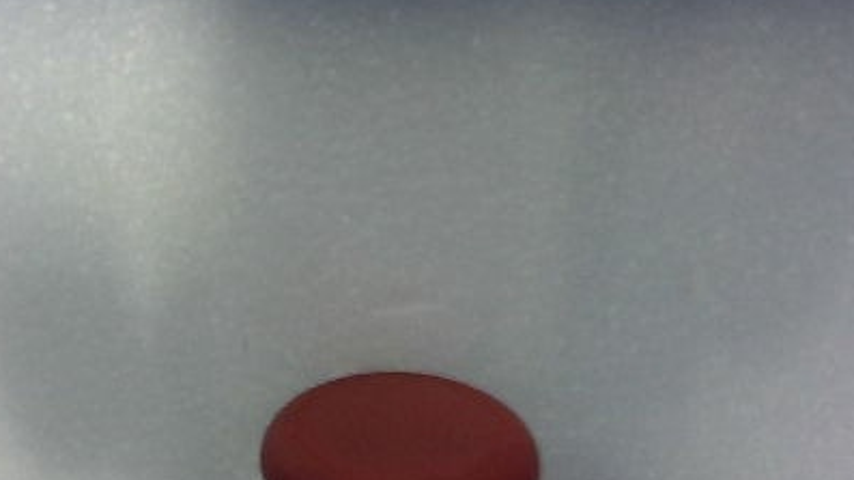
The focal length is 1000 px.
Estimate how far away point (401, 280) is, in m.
0.155
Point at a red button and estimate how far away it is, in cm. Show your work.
Position in the image: (407, 466)
Endpoints: (263, 463), (536, 463)
Size in the image = 536 - 263 = 273 px
Actual size ≈ 3.6 cm
Depth = focal length * actual size / size in the image = 1000 * 3.6 / 273 = 13.2 cm
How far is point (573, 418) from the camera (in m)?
0.161
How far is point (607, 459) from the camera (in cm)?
16.3
